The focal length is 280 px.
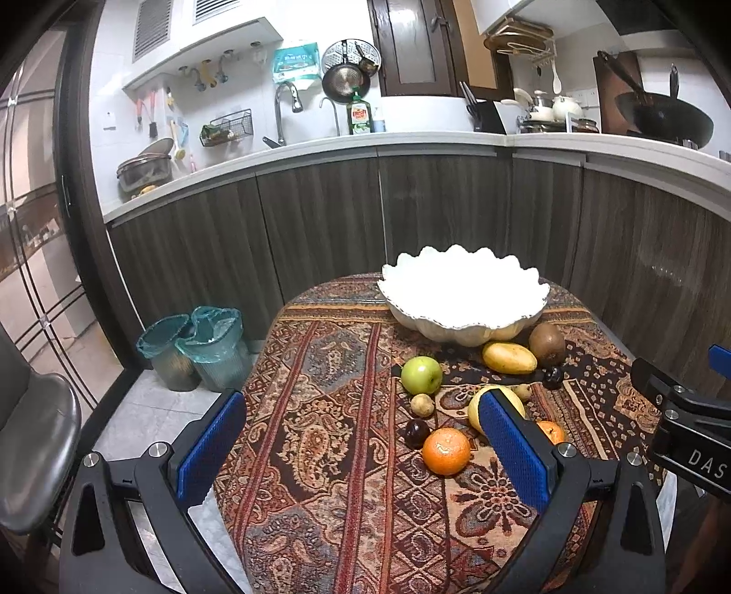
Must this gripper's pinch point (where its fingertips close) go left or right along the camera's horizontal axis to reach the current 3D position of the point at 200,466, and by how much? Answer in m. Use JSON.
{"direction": "left", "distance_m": 0.049}

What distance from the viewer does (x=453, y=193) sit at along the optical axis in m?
0.836

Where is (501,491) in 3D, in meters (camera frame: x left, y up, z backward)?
(-0.128, -0.168, -0.198)

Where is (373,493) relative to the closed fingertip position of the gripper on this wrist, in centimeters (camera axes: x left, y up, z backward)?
(-1.0, -13.5, -8.9)

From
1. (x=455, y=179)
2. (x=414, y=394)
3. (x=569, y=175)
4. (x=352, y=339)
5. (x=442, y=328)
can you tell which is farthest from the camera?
(x=455, y=179)

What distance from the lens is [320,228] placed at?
910mm

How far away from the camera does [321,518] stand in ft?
0.654

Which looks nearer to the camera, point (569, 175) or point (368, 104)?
point (569, 175)

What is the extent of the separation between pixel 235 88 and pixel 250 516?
172.4cm

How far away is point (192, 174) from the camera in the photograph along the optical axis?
30.55 inches

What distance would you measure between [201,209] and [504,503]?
1128mm

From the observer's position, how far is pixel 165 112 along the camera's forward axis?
923 mm

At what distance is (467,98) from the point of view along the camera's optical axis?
1019mm

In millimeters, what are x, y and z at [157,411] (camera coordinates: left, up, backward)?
(894, -442, -925)

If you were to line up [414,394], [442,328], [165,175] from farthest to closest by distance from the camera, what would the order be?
[165,175] > [442,328] > [414,394]

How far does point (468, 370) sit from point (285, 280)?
811 mm

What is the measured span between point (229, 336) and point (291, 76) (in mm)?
1226

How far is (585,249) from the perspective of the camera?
1.574 feet

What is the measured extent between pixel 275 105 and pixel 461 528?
5.024ft

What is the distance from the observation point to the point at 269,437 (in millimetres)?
283

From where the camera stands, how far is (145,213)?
851 mm

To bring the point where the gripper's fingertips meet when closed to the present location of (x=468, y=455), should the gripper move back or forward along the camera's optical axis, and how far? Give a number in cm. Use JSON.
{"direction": "forward", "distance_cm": 8.9}

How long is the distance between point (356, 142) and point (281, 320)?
0.596 m

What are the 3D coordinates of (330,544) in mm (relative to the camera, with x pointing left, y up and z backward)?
(27, -199, -176)

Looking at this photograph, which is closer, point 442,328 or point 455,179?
point 442,328

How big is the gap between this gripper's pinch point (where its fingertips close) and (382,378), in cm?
23.4
